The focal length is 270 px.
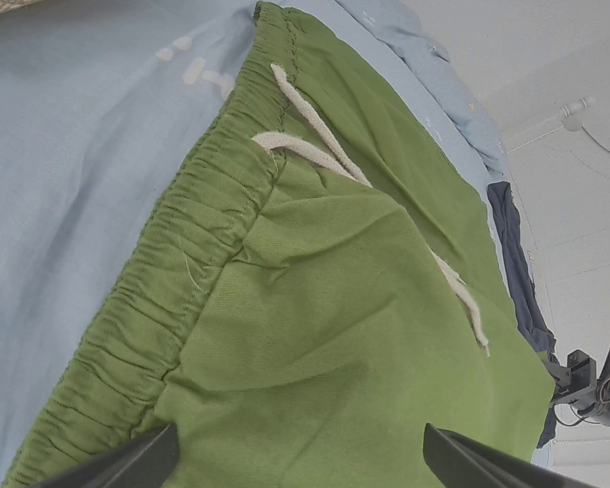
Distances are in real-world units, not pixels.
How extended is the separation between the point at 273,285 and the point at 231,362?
1.30 inches

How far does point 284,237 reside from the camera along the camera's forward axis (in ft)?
0.34

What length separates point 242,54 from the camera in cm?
17.6

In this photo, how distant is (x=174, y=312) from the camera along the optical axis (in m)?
0.08

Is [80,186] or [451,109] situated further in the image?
[451,109]

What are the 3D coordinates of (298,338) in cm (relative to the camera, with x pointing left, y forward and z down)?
(0.2, 9.9, 3.6)

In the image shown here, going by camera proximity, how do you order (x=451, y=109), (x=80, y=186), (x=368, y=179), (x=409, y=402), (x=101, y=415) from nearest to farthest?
(x=101, y=415) < (x=80, y=186) < (x=409, y=402) < (x=368, y=179) < (x=451, y=109)

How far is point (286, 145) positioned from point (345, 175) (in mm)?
38

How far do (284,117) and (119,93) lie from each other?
0.269 ft

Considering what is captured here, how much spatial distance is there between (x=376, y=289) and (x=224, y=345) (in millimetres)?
70

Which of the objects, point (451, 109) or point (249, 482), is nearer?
point (249, 482)

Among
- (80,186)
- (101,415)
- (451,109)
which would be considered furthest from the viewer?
(451,109)

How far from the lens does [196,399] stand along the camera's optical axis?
8.0 centimetres

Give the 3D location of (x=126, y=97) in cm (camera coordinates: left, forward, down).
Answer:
(8.2, 10.9, -7.3)

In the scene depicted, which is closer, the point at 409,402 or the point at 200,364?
the point at 200,364

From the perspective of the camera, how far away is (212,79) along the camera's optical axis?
147 mm

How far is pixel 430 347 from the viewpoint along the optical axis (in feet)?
0.41

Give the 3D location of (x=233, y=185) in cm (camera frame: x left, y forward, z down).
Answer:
(2.7, 10.4, -2.3)

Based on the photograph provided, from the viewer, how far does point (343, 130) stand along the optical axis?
0.527 ft

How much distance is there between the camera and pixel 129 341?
0.08 m

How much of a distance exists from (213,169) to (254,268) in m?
0.04

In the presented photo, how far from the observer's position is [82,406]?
0.192 feet

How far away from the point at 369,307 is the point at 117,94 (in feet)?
0.50
